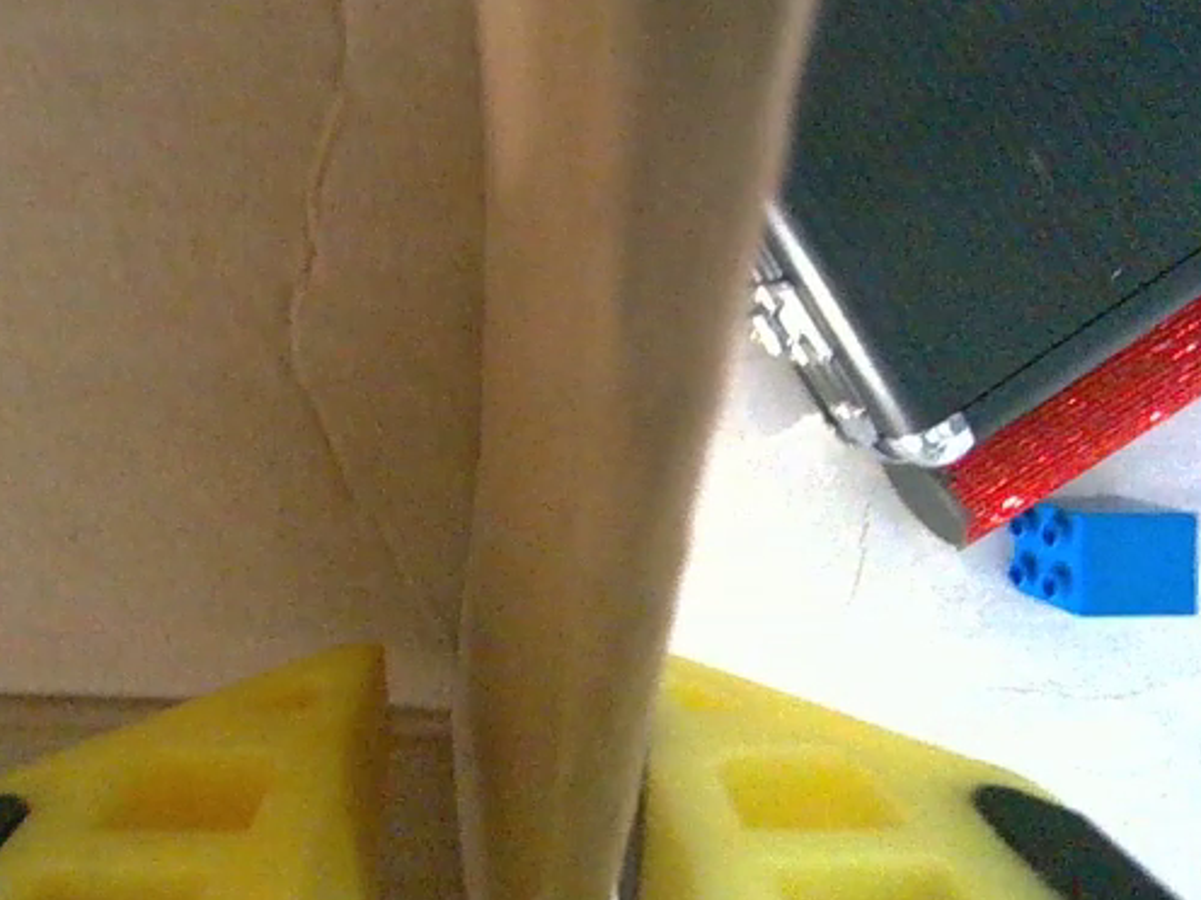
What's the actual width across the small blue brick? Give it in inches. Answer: Looks like 1.3 inches.
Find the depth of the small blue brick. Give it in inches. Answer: 11.2 inches, roughly.
